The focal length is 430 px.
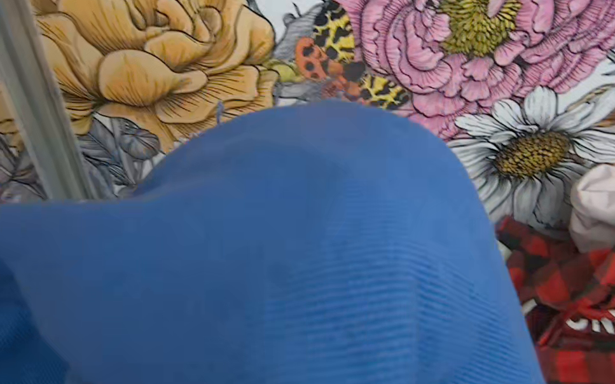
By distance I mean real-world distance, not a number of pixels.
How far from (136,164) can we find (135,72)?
0.136 metres

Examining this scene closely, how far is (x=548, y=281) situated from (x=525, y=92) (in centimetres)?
22.5

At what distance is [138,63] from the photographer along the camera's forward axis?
519mm

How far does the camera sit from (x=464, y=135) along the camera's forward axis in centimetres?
57.0

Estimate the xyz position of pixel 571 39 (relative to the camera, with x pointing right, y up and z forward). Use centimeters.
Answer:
(31.3, 16.9, 47.9)

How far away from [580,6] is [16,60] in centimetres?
61.3

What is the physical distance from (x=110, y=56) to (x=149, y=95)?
0.056 metres

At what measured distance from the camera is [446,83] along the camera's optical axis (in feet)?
1.707

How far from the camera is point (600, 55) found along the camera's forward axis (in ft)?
1.602

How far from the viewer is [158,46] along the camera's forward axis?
50.4cm

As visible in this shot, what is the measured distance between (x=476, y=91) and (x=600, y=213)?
0.222 m

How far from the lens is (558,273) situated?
1.608 feet

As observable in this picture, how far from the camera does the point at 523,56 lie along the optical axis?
493 mm

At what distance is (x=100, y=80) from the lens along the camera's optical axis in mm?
535

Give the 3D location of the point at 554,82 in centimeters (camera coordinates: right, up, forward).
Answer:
(31.5, 12.9, 51.4)

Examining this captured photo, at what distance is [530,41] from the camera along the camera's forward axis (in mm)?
482

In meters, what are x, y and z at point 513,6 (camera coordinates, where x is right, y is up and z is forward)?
(0.230, 0.193, 0.456)

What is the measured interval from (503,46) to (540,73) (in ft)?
0.217
